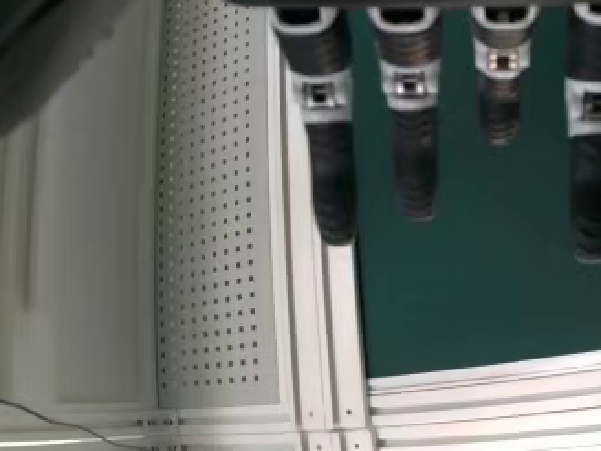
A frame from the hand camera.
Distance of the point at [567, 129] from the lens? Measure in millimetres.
735 millimetres
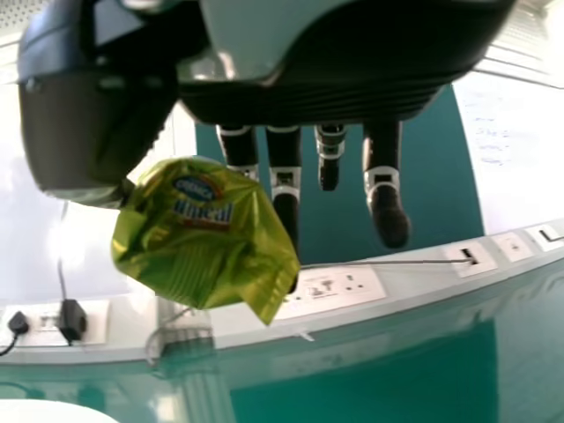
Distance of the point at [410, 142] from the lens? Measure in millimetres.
728 millimetres
